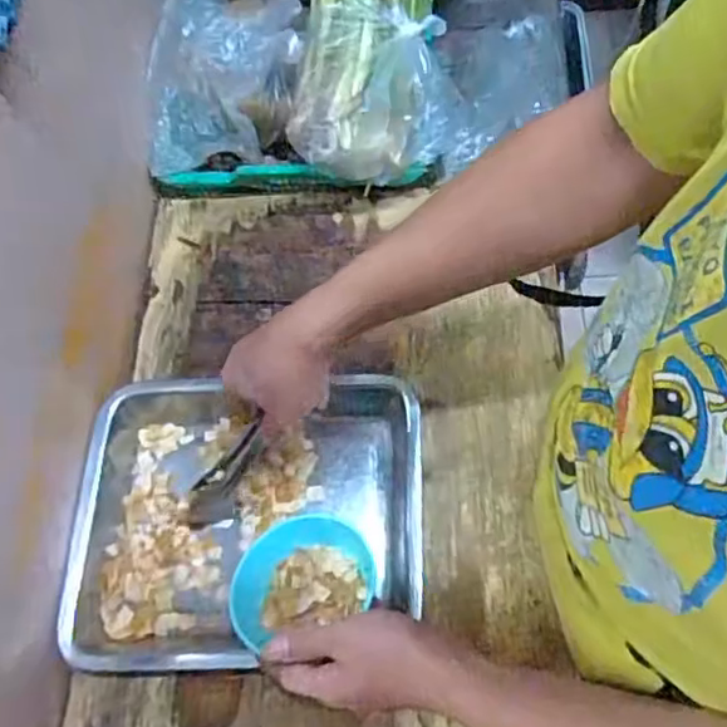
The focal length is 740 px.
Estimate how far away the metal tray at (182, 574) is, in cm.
66.6
